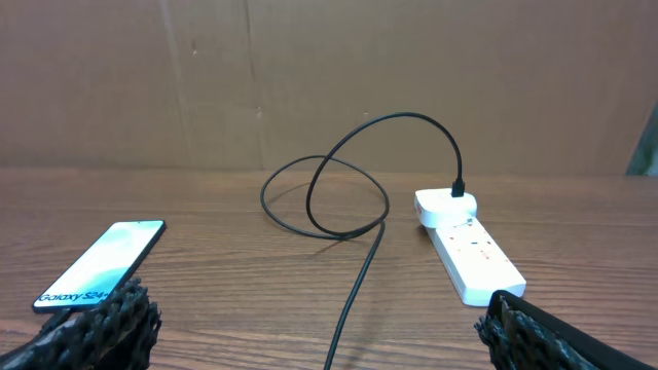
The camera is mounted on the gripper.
Prompt: If the gripper moves 4.8 inches in the direction it points, is it still short of the small elongated white power strip, or not?
A. No
B. Yes
Response: B

Prompt: lateral delta fingertips to the small elongated white power strip
A. right: 6.2 inches
B. left: 6.2 inches
Response: A

Prompt: Does the phone lie left or right of the jaws?
A. left
B. right
Response: A

Prompt: how much further does the gripper need to advance to be level with the phone
A. 9.3 inches
B. 2.1 inches
C. 4.4 inches
Response: A

